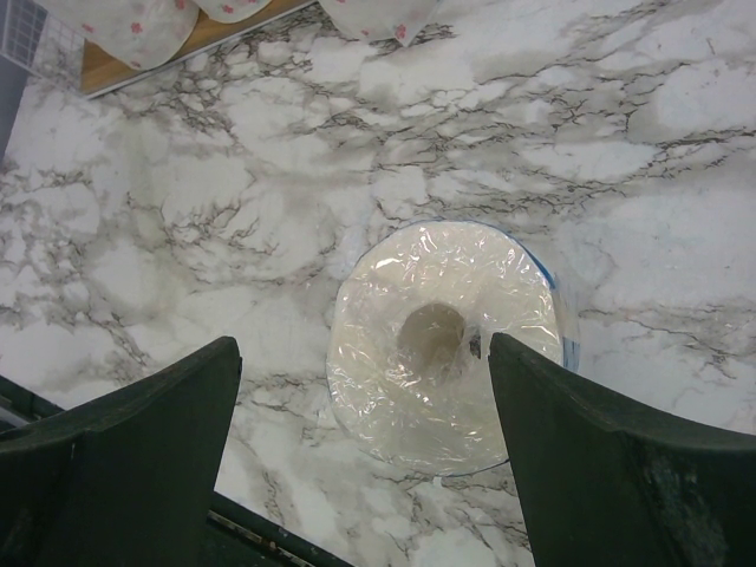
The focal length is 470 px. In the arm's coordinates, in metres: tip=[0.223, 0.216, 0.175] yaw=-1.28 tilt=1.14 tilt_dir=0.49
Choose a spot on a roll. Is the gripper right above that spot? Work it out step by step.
Roll: at (423, 301)
Where the gripper would land: (421, 358)
Offset right in the picture ≈ 0.002 m
Offset up in the picture ≈ 0.024 m
Picture right, in the arm's axes = (cos(yaw), sin(yaw)) = (cos(-1.28), sin(-1.28)) = (0.287, -0.958)
Picture up, in the arm's axes = (-sin(yaw), cos(yaw)) = (0.958, 0.287)
Move = offset right * picture right + offset up * picture up = 0.002 * (0.287, -0.958) + 0.024 * (0.958, 0.287) = (0.024, 0.005) m
Target = tip + move = (0.223, 0.216) + (0.024, 0.005) = (0.247, 0.221) m
Distance to move = sqrt(0.024^2 + 0.005^2) = 0.025 m
Lined up (within 0.02 m)? 0.025 >= 0.02, so no
